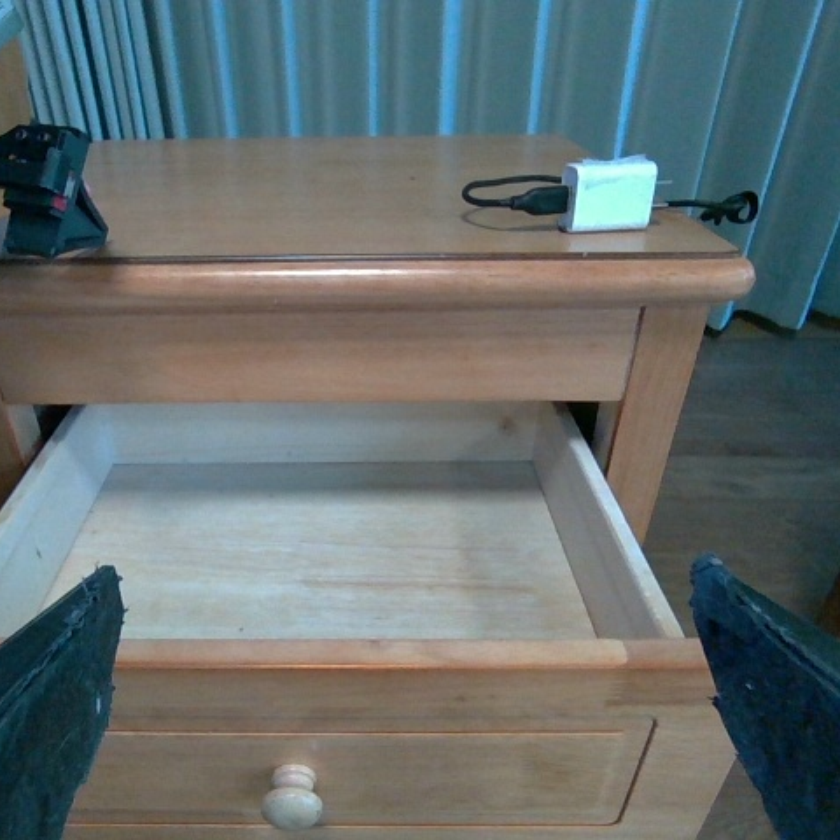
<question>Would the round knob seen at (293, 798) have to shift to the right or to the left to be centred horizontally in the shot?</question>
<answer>right</answer>
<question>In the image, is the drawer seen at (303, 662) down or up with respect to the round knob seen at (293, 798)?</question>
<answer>up</answer>
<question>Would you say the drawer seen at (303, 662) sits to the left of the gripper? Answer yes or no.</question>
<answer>yes</answer>
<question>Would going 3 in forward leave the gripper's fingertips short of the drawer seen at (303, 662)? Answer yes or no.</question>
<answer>yes</answer>
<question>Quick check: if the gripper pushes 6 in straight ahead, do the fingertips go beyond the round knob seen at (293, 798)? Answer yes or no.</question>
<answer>yes</answer>
